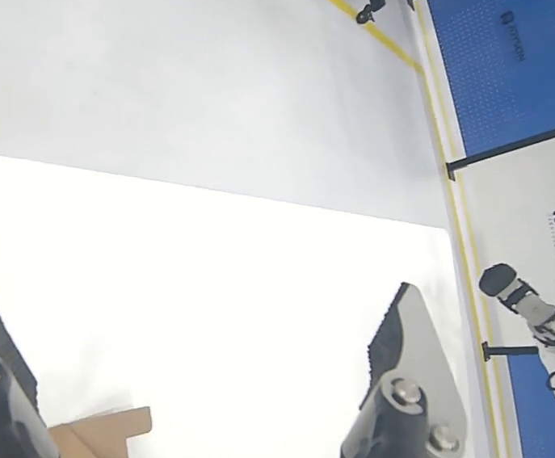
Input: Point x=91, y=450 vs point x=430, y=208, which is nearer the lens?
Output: point x=91, y=450
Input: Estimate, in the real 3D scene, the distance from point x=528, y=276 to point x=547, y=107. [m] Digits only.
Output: 1.17
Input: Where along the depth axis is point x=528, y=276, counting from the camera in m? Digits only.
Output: 3.02
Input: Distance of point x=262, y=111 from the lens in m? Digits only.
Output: 1.59
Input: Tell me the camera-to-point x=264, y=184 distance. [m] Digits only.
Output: 1.49
